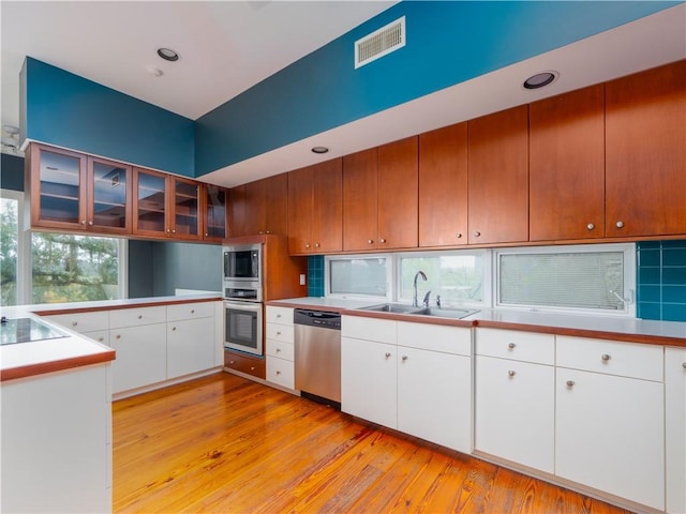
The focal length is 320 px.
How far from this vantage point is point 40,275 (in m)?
3.95

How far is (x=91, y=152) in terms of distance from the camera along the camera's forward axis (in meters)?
2.75

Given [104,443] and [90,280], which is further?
[90,280]

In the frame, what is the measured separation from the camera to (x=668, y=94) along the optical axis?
5.18ft

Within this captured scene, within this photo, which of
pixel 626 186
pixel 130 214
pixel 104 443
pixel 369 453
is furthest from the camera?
pixel 130 214

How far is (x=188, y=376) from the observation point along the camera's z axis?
11.1 ft

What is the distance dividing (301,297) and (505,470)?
2.34m

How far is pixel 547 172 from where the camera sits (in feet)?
6.27

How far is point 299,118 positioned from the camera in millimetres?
2486

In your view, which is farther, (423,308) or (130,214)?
(130,214)

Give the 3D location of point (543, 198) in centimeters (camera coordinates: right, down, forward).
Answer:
(122, -36, 192)

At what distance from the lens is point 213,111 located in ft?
10.8

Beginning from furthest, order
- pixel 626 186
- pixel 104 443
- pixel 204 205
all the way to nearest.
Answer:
pixel 204 205 → pixel 626 186 → pixel 104 443

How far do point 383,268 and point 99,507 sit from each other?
2467mm

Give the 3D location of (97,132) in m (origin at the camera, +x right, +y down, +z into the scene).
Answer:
(-2.17, -1.10, 2.78)

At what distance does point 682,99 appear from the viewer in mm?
1549

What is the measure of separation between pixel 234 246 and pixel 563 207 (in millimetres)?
2998

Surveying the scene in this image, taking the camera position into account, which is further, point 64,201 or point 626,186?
point 64,201

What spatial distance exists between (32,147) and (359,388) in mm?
3187

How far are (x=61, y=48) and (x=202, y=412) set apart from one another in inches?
117

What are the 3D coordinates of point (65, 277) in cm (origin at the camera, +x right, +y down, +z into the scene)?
(-372, 28, 423)

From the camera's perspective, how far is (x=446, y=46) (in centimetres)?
173

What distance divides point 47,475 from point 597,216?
2683 millimetres
